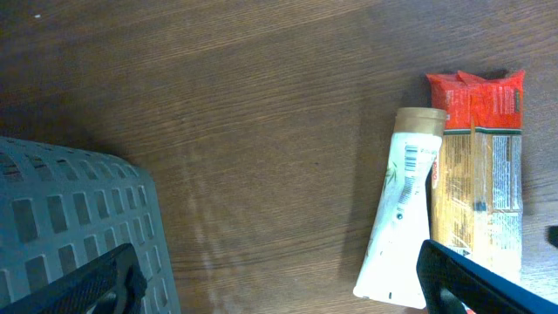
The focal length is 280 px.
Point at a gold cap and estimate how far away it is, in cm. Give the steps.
Position in the image: (417, 120)
Edges: (396, 118), (444, 123)
Size in pixels = √((444 − 396)² + (123 − 118)²) = 48 px
True size ≈ 4.8 cm
Distance = focal length × true size / size in pixels = 280 × 4.8 / 48 = 28.0 cm
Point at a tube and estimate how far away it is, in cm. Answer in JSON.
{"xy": [388, 283], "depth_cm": 30.8}
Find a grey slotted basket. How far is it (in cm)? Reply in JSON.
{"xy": [80, 204], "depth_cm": 21.8}
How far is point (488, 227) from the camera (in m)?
0.284
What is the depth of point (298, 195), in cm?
34.3
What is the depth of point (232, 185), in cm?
35.3
